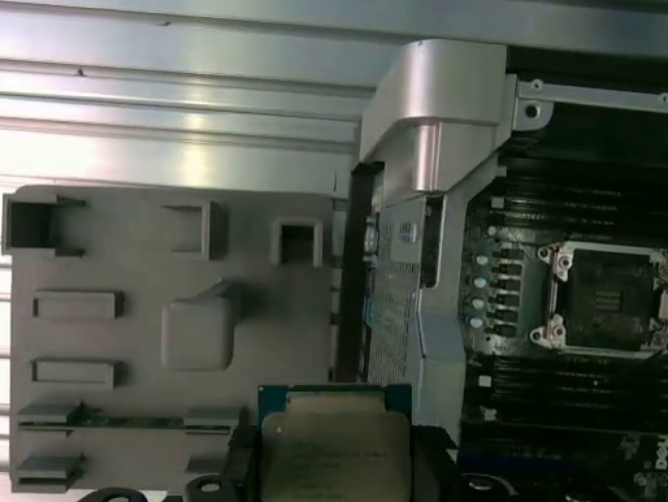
Is the surface at (x=636, y=61) less than 10 cm from the camera? Reply YES or NO.
=> NO
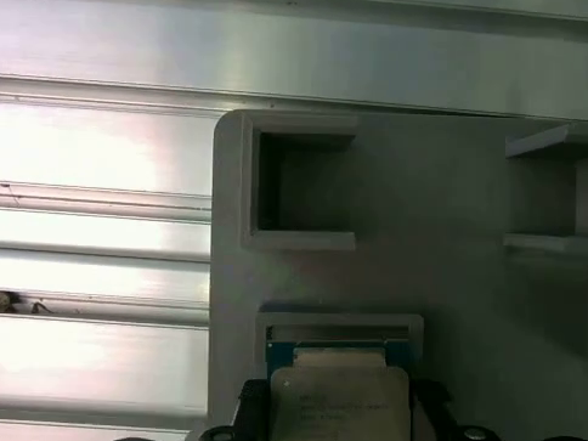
Is the surface at (x=464, y=136) less than 10 cm from the camera? Reply YES or NO.
=> NO
